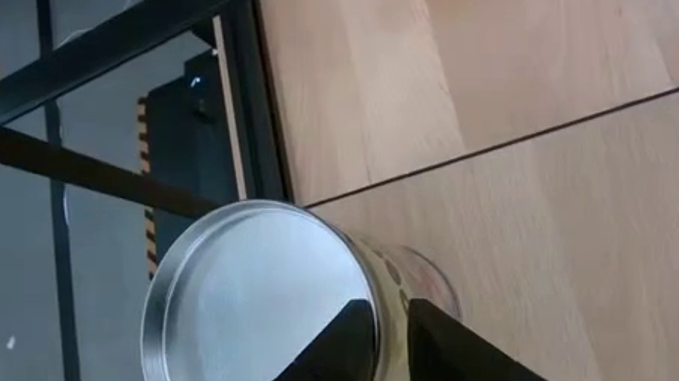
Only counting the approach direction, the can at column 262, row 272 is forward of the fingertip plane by 1.8 centimeters.
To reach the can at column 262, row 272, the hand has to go left.
